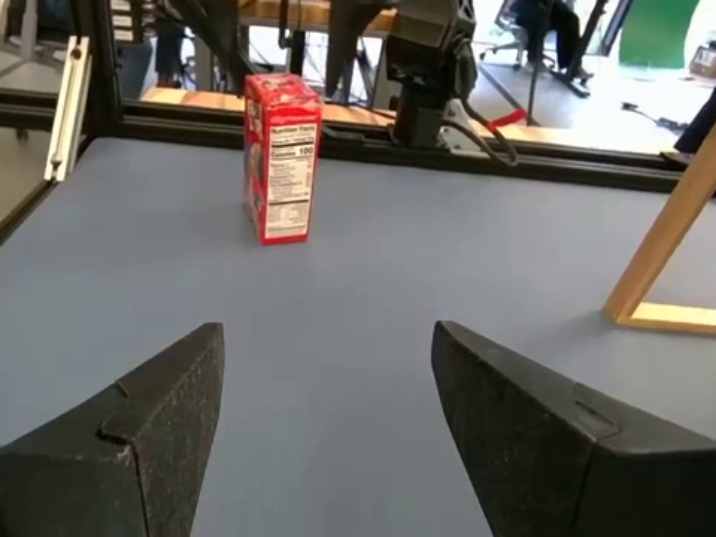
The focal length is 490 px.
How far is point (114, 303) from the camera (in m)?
0.336
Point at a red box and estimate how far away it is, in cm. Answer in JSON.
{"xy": [285, 106], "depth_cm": 34.1}
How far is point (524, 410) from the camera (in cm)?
7.4
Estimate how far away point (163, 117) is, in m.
0.591
